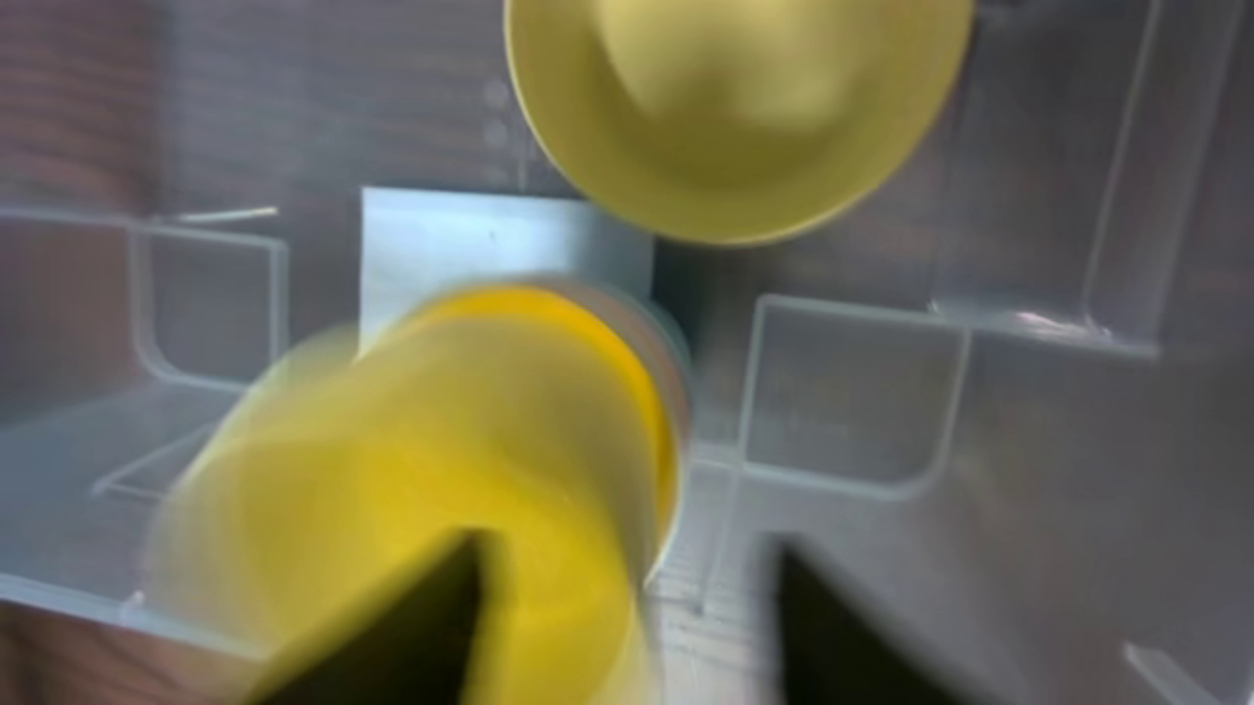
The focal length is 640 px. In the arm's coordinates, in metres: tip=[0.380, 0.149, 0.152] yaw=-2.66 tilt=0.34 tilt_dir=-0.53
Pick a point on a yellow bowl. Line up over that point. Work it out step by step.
Yellow bowl: pixel (729, 183)
Going straight down, the gripper lands at: (697, 382)
Gap right in the image ≈ 0.012 m
Gap up in the image ≈ 0.073 m
Image right, in the arm's axes = (cos(yaw), sin(yaw)) = (cos(-2.66), sin(-2.66)) = (-0.886, -0.463)
Image up, in the arm's axes = (-sin(yaw), cos(yaw)) = (0.463, -0.886)
Move = gap right × image right + gap up × image up = 0.012 × (-0.886, -0.463) + 0.073 × (0.463, -0.886) = (0.023, -0.070) m
Goal = tip + move = (0.380, 0.149) + (0.023, -0.070) = (0.403, 0.079) m
Length of the move = √(0.023² + (-0.070)²) = 0.074 m
Lined up to begin with (within 0.02 m)? 0.074 ≥ 0.02, so no
